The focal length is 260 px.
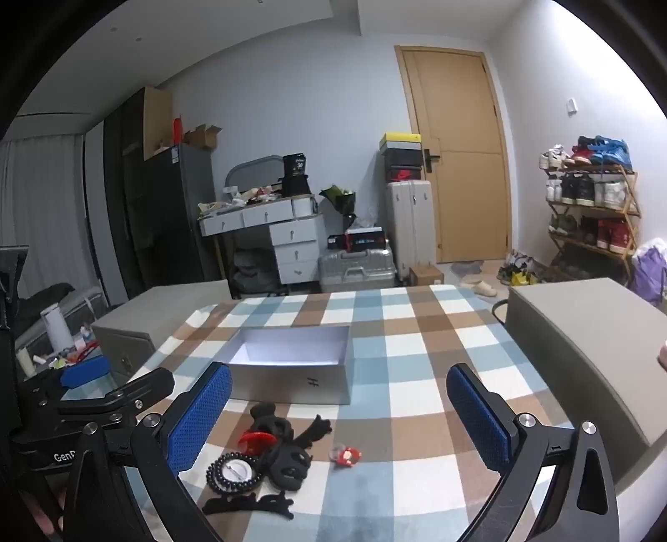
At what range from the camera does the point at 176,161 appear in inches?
62.12

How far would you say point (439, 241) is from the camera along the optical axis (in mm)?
2165

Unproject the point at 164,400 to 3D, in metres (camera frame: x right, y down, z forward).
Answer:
(-0.280, 0.177, 0.311)

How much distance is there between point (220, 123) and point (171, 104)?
2.682 ft

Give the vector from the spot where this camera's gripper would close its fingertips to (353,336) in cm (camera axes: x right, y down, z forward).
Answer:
(2.2, 4.7, 32.6)

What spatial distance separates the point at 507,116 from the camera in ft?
5.289

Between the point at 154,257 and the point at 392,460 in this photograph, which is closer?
the point at 392,460

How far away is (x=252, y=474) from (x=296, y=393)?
0.400ft

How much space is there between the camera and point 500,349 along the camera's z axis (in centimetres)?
34.3

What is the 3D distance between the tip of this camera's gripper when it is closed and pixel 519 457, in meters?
0.096

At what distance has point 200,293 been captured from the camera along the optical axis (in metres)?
0.675

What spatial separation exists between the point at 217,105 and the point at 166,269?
1.676 metres

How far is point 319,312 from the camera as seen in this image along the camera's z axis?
1.877 feet

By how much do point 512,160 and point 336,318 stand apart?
238.6 cm

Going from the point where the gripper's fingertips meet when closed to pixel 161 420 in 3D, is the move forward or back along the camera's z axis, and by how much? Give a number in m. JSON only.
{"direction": "back", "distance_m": 0.068}

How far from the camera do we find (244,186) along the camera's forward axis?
2.064 meters

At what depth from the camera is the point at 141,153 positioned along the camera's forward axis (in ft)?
5.226

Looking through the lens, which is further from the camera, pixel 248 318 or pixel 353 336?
pixel 248 318

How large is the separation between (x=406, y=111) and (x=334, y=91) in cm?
65.0

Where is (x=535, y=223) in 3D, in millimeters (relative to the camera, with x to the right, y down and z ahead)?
(1659, -565, 1684)

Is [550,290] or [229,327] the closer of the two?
[550,290]

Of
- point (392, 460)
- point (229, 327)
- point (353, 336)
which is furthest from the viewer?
point (229, 327)

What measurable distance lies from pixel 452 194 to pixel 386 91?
1.099 metres

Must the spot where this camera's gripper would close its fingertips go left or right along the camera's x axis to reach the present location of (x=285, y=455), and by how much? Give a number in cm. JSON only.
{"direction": "left", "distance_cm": 5.3}

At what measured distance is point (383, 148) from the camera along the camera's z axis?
68.03 inches

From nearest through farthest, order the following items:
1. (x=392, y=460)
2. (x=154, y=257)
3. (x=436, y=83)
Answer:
(x=392, y=460)
(x=436, y=83)
(x=154, y=257)

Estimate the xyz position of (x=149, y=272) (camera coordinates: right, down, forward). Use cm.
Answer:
(-190.0, -17.7, 202.5)
